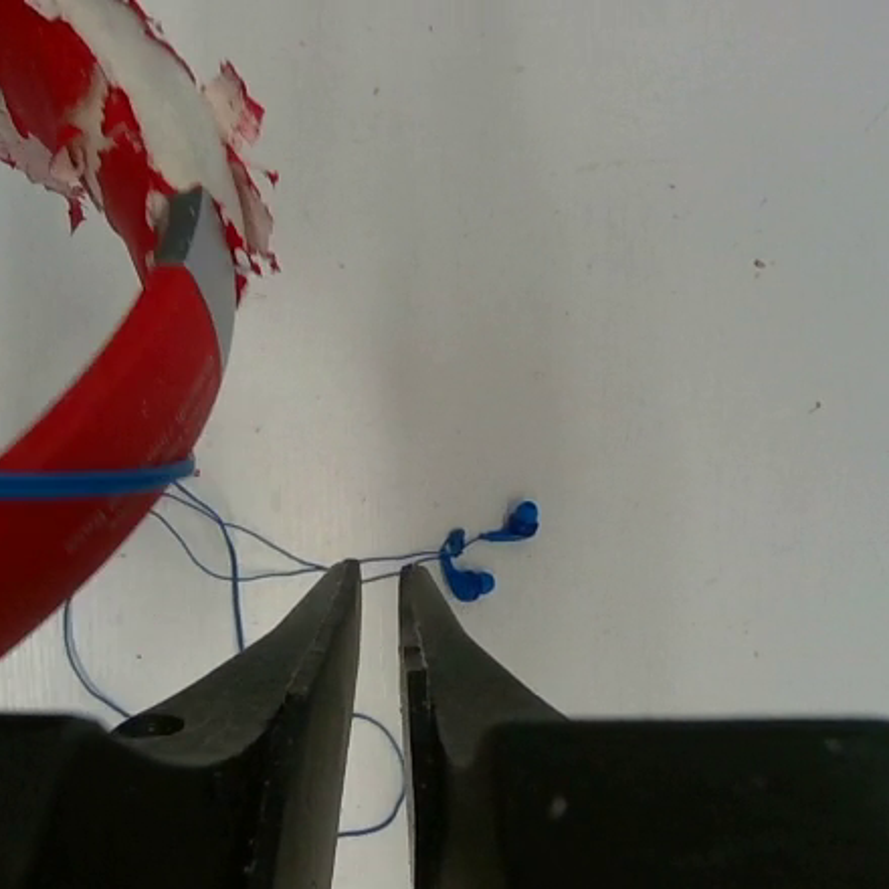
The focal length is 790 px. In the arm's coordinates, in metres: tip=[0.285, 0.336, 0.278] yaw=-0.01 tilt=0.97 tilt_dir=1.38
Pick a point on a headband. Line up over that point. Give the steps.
Headband: at (9, 576)
Where the gripper would land: (274, 556)
Gap right in the image ≈ -0.053 m
Gap up in the image ≈ 0.003 m
Image right, in the arm's axes = (cos(yaw), sin(yaw)) = (cos(-0.01), sin(-0.01)) = (1.000, -0.010)
Image up, in the arm's axes = (-sin(yaw), cos(yaw)) = (0.010, 1.000)
Move = gap right × image right + gap up × image up = -0.053 × (1.000, -0.010) + 0.003 × (0.010, 1.000) = (-0.053, 0.004) m
New position = tip + move = (0.285, 0.336) + (-0.053, 0.004) = (0.232, 0.340) m
Length of the move = √((-0.053)² + 0.004²) = 0.053 m
Lined up to begin with (within 0.02 m)? 0.053 ≥ 0.02, so no
